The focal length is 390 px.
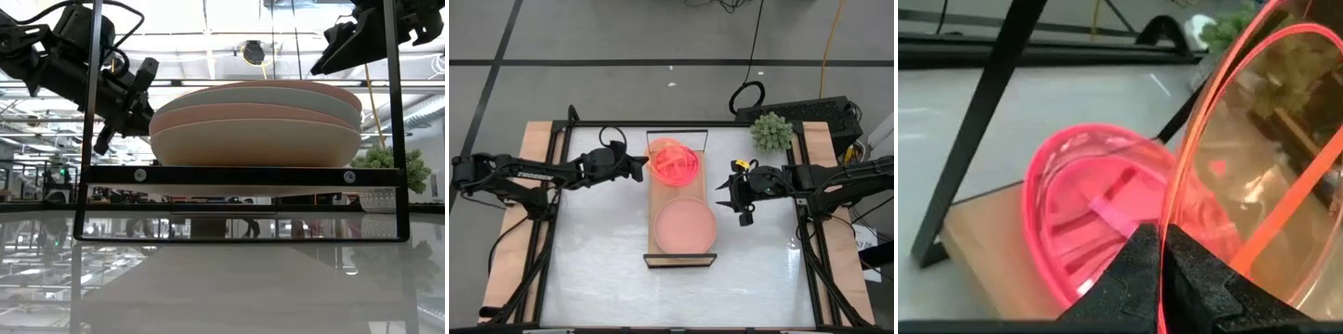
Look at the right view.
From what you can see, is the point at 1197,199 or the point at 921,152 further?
the point at 921,152

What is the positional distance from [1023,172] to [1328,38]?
212 mm

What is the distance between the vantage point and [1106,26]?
2.694 metres

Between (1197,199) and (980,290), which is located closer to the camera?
(1197,199)

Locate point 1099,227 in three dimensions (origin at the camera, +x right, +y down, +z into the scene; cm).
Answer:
(-1.2, 3.5, 22.7)

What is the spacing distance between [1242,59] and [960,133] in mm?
107

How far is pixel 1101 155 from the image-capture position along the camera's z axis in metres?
0.257

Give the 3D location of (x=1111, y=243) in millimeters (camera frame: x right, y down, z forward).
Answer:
(-5, 45, 224)

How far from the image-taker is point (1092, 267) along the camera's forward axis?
20.6 cm

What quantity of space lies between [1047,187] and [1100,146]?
0.192 feet

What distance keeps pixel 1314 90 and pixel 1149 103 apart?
0.299m

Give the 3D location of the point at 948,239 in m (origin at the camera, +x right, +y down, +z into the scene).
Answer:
(-0.081, 0.034, 0.181)

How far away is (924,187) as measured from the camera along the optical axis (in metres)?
0.235

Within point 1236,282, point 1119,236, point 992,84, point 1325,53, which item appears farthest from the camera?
point 1119,236

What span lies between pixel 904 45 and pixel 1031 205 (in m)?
0.173

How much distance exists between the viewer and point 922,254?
0.652 ft

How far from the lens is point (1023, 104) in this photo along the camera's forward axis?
1.090ft

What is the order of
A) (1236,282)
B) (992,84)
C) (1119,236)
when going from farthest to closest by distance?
(1119,236) > (992,84) > (1236,282)

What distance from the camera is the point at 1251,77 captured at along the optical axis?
0.144 metres

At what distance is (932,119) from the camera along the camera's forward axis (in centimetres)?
27.0

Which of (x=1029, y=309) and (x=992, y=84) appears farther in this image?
(x=1029, y=309)

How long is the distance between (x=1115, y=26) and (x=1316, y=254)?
109.53 inches

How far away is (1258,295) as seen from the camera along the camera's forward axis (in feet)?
0.213
